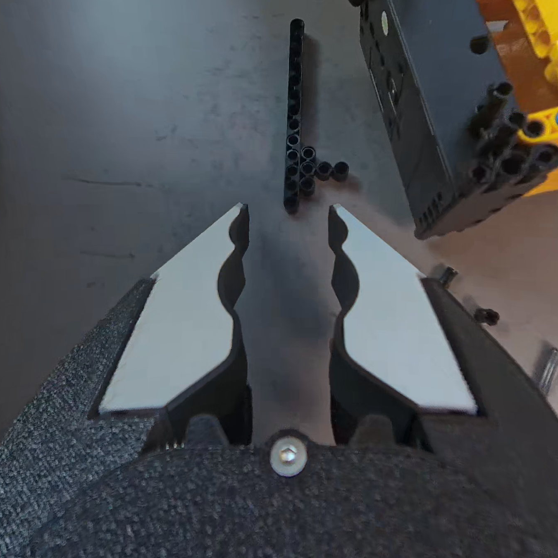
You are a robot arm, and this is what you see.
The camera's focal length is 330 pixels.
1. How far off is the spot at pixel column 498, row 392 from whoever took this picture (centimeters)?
Roughly 6.6 centimetres
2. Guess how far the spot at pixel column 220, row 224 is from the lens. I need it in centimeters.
Roughly 11.6 centimetres
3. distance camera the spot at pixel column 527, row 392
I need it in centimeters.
Roughly 6.6 centimetres
